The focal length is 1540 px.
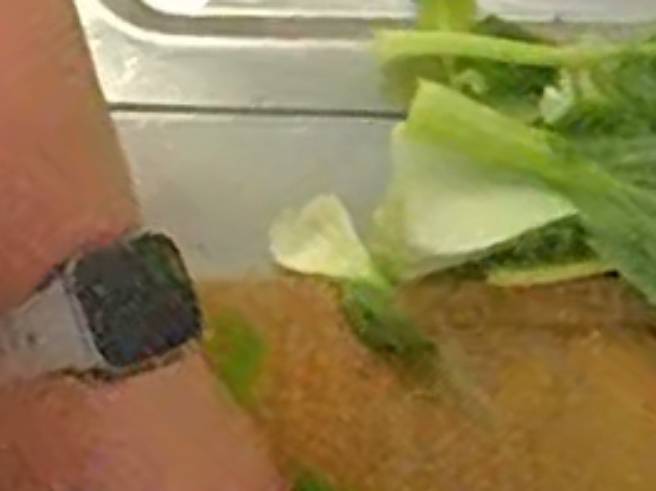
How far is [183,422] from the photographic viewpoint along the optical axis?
0.472 meters

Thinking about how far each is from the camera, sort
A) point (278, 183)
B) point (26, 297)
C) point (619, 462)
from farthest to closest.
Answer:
point (278, 183) > point (619, 462) > point (26, 297)

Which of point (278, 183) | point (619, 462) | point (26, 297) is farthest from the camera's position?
point (278, 183)

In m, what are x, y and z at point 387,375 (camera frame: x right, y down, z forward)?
(0.021, 0.046, 0.545)

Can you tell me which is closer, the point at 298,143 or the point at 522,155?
the point at 522,155

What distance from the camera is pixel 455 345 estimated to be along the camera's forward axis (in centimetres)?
54.0

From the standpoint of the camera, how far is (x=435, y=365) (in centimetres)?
54.1

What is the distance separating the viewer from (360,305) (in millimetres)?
547

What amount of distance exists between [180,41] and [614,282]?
0.658 ft

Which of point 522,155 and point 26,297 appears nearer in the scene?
point 26,297

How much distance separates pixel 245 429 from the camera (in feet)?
1.625

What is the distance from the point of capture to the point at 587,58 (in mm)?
561

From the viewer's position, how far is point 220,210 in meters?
0.583

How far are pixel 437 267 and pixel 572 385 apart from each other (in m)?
0.062

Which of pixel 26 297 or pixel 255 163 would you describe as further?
pixel 255 163

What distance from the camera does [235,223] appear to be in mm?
579

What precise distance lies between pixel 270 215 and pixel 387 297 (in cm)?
6.3

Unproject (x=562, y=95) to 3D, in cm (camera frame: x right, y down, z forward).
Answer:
(8.5, -5.4, 55.1)

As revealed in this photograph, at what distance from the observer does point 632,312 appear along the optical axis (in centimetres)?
52.2

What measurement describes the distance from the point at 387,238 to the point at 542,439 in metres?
0.089

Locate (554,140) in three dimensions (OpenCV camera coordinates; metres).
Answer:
(0.080, -0.037, 0.536)

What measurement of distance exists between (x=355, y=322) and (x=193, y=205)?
0.269 ft

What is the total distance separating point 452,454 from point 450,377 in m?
0.027
